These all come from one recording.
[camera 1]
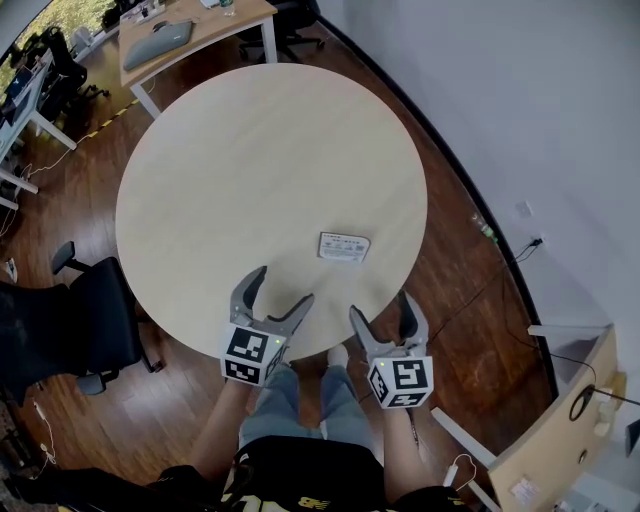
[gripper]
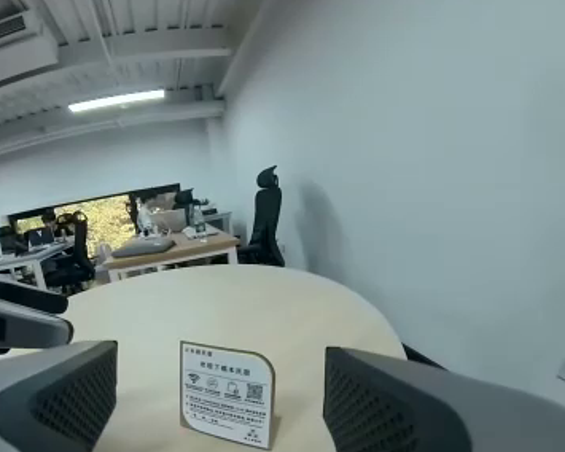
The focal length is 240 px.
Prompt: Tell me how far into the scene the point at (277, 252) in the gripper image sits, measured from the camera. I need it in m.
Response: About 1.89 m.

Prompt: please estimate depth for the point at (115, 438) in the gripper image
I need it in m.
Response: About 0.19 m.

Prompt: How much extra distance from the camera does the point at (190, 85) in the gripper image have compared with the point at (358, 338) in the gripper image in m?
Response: About 3.01 m.

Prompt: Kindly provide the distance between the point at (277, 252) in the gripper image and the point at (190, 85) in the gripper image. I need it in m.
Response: About 3.29 m.

